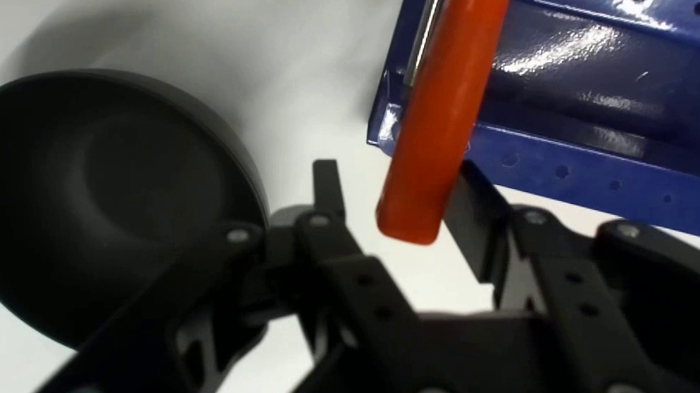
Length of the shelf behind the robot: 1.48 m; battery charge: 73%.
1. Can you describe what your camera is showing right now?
My dark gripper fingers are open around the end of an orange-red handle-like object, with a black bowl on the left and a shiny blue metal object at the upper right, all over a white surface.
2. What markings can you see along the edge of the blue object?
There is a row of small round dots or holes along its edge.
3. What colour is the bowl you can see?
The bowl is black.
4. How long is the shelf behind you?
The shelf behind me is 1.48 m long.
5. Where along the depth axis is the black bowl seen at (28,158), counting from the camera? Report lengths in cm. No need to be exact. Number only.
32
6. I'd like the distance from the camera to the spot at (339,110). Report lengths in cm. No need to be exact. Number only.
34
